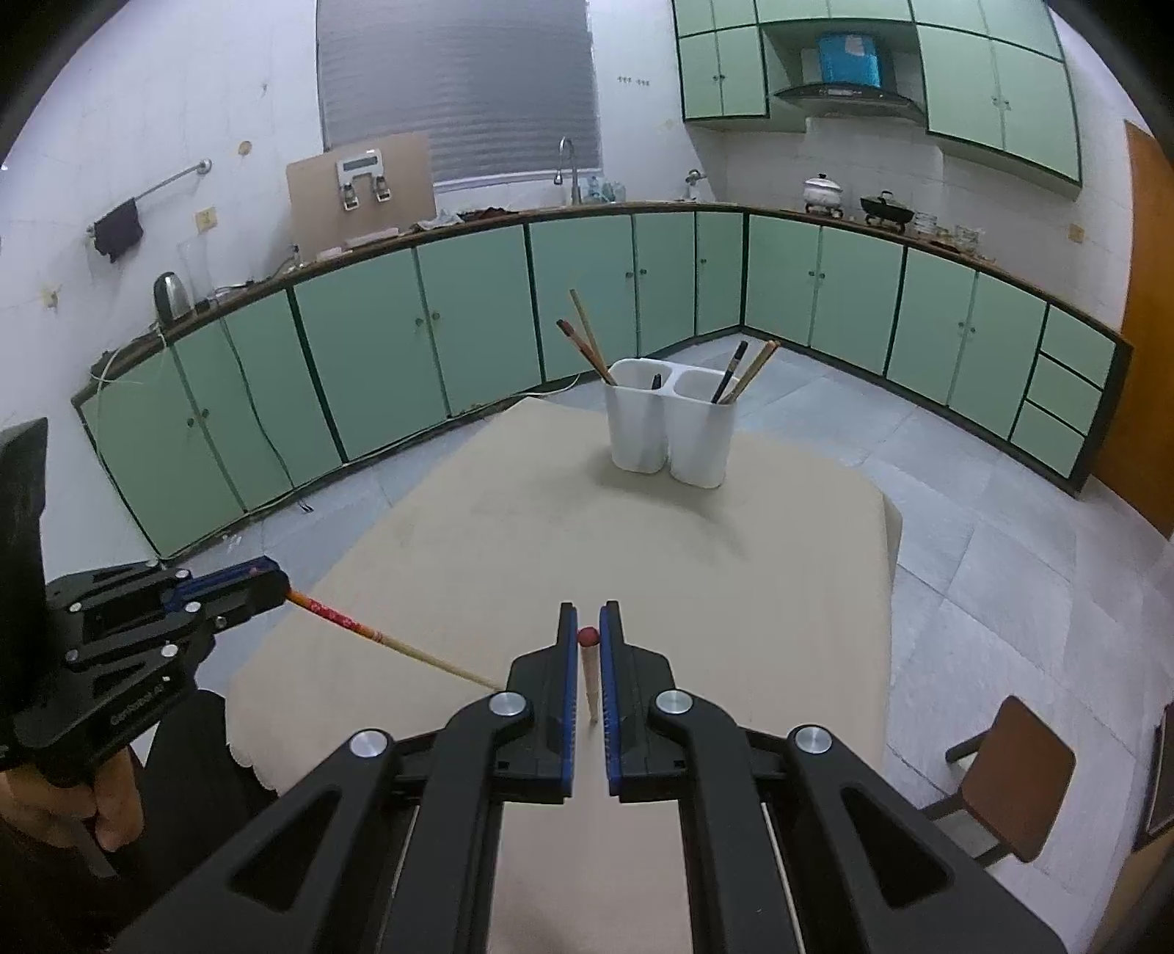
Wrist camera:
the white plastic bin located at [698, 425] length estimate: 0.138 metres.
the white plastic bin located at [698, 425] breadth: 0.075 metres.
